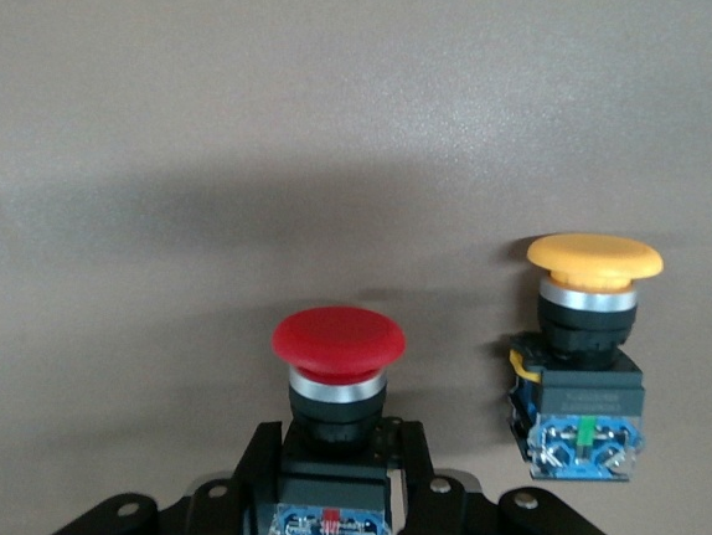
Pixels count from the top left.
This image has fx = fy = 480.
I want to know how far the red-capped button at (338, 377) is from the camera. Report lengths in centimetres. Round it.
13 centimeters
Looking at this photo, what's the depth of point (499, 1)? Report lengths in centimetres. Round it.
15 centimeters
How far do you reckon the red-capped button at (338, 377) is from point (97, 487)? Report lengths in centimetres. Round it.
13 centimeters
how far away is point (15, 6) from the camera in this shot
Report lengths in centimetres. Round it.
16 centimeters
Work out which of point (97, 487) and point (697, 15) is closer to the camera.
point (697, 15)
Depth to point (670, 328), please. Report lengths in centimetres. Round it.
17 centimeters
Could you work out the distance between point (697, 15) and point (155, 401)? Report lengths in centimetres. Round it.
23 centimeters
